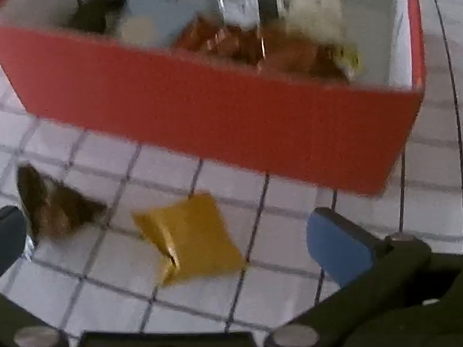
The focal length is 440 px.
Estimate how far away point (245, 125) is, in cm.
24.5
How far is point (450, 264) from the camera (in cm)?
7.2
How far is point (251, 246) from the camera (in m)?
0.257
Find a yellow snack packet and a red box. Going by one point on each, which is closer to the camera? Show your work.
Yellow snack packet: at (188, 233), depth ≈ 24.8 cm
Red box: at (342, 136), depth ≈ 22.1 cm
Comparison: 22.1 < 24.8
Closer: red box
